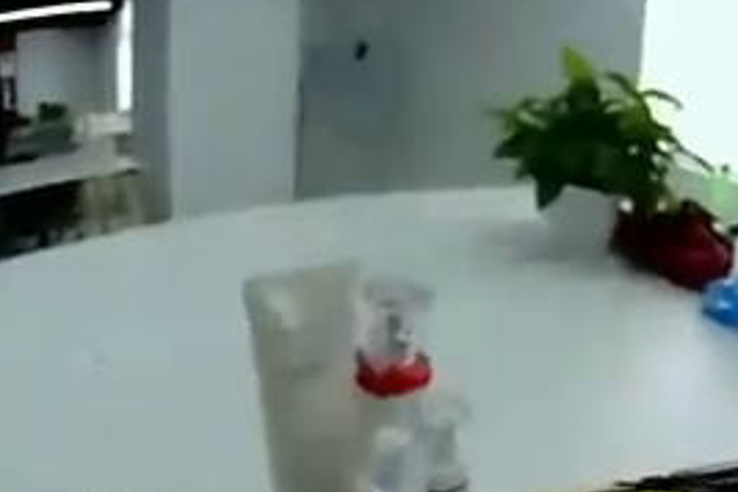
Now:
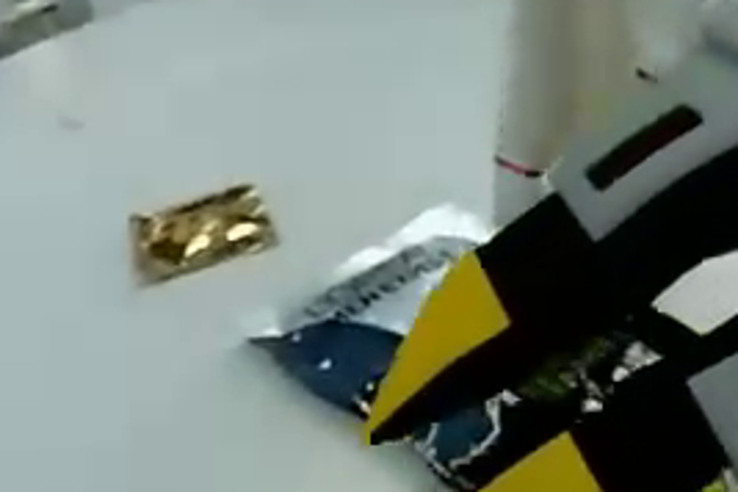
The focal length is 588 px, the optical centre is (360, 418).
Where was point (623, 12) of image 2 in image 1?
[367, 441]
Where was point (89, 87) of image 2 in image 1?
[98, 334]
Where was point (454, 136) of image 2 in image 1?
hidden
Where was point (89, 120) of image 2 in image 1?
[82, 380]
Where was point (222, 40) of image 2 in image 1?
[214, 307]
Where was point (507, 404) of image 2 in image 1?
out of view
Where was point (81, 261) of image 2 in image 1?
out of view
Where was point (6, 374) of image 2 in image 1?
out of view
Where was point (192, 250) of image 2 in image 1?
out of view
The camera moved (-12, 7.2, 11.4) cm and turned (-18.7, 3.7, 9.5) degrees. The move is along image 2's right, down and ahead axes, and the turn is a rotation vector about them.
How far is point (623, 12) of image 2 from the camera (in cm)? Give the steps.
Match in image 1: (367, 441)
Lens distortion: too large to triangulate
Estimated depth ≈ 16.6 cm
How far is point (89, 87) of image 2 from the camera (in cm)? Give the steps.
Match in image 1: (98, 334)
Lens distortion: too large to triangulate
Estimated depth ≈ 44.2 cm
